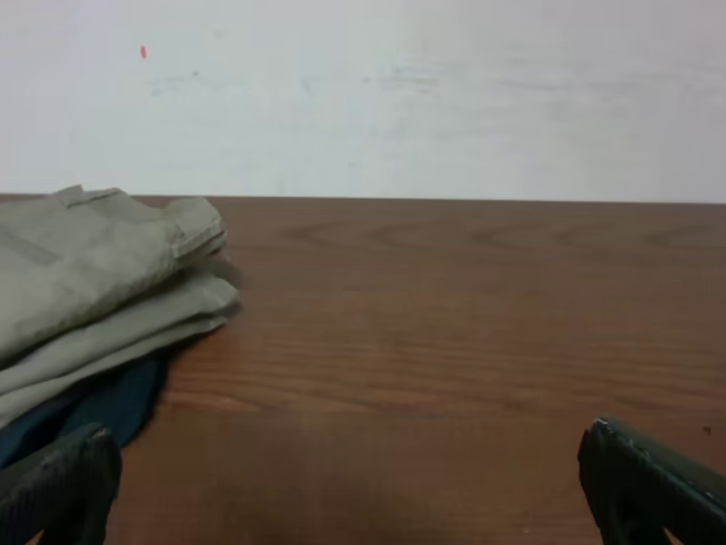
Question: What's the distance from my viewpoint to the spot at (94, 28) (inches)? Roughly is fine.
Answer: 20 inches.

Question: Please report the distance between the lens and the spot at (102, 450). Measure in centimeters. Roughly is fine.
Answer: 9 centimeters.

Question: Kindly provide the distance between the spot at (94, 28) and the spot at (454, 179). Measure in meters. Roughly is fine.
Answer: 0.42 meters.

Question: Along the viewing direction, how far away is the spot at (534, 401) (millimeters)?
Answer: 331 millimeters.

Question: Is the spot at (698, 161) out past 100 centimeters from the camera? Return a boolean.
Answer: False

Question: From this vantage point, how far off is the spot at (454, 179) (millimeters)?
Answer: 593 millimeters.

